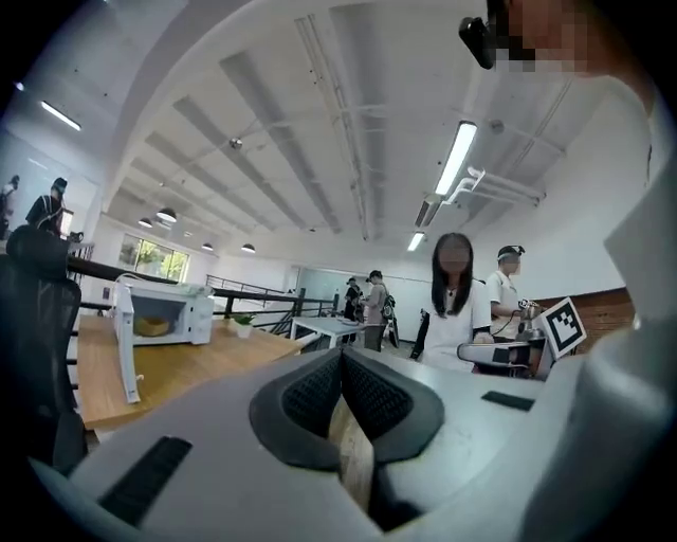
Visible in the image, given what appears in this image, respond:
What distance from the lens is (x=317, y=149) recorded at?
257.6 cm

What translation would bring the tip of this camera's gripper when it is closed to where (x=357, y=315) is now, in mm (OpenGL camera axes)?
(426, -1104, -3900)

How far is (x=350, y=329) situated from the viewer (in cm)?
216.1

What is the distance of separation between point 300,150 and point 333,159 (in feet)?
2.17

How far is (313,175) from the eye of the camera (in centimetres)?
330.2

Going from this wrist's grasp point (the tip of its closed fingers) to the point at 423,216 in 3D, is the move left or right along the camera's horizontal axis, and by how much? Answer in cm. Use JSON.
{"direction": "right", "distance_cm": 154.7}

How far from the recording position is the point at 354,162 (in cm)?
243.8

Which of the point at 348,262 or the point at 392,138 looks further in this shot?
the point at 348,262

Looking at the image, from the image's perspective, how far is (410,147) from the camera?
2007mm

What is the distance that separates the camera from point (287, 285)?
235.47 inches

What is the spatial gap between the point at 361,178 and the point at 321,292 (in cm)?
425.2

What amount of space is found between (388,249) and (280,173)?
4190 millimetres

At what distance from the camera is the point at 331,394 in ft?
0.29

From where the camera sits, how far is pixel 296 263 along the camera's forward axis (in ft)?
20.08

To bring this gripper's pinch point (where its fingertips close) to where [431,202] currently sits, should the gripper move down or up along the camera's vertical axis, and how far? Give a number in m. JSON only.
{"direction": "up", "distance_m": 1.162}

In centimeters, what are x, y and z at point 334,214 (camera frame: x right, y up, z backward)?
(-17.0, 182.0, -497.3)

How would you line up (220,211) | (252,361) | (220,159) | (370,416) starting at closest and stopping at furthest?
(370,416) → (252,361) → (220,159) → (220,211)

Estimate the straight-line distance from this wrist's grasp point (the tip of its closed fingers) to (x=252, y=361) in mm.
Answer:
844

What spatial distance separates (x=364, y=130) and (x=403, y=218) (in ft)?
8.71

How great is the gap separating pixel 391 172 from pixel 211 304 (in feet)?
10.67

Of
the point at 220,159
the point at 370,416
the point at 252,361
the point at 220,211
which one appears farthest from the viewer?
the point at 220,211

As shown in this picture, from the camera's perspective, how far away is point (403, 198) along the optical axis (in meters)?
3.31

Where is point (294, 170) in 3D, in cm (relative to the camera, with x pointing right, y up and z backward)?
(-95.2, 209.8, -297.4)

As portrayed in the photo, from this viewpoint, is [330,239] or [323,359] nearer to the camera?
[323,359]

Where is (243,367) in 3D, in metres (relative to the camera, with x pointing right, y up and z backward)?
(-0.447, -0.451, -0.613)

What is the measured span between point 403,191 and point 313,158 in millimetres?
1970

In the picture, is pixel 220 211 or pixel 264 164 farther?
pixel 220 211
